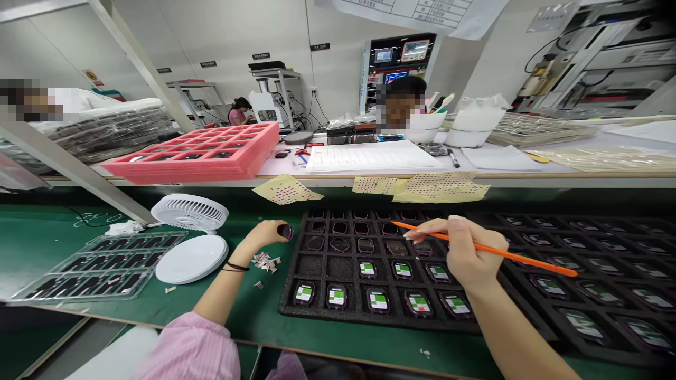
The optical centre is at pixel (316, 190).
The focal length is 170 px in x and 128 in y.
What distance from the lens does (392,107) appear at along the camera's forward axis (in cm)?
79.7

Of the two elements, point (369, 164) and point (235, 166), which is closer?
point (235, 166)

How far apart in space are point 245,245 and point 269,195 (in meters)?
0.185

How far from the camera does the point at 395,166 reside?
37.6 cm

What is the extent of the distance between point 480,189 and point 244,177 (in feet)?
1.693

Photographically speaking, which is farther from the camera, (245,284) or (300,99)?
(300,99)

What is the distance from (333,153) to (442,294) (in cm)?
47.2

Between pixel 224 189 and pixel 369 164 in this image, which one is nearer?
pixel 369 164

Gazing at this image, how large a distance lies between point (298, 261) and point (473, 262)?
346 millimetres

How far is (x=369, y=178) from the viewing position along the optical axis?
37.5 centimetres

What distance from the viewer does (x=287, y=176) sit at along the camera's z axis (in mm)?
402

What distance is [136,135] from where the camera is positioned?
2.101ft

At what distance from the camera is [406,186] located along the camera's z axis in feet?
1.243

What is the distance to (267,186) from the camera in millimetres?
441

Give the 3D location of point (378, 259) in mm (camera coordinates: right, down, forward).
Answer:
(144, 212, 392)

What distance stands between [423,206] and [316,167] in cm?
39.8

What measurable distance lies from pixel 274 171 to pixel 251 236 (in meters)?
0.211

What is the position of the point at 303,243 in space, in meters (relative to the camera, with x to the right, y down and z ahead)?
(-0.034, 0.189, 0.458)

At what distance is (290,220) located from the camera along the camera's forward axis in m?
0.953

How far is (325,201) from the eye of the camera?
60.5cm

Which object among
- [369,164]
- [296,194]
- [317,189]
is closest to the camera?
[369,164]

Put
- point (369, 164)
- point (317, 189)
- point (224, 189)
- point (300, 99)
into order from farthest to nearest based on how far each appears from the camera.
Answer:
point (300, 99) > point (224, 189) > point (317, 189) > point (369, 164)

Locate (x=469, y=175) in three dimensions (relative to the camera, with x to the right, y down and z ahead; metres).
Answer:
(0.309, -0.043, 0.339)
